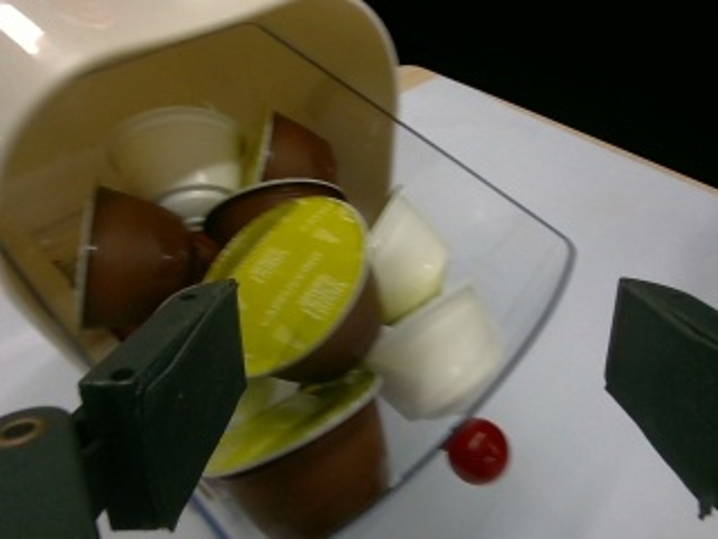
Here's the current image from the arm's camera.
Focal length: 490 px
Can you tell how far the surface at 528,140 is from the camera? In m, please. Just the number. 0.455
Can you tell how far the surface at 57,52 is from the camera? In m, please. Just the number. 0.101
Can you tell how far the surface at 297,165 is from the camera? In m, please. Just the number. 0.177
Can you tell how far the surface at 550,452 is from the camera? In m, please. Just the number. 0.251
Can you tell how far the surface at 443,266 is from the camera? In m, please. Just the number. 0.162
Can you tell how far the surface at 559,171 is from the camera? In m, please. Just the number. 0.419
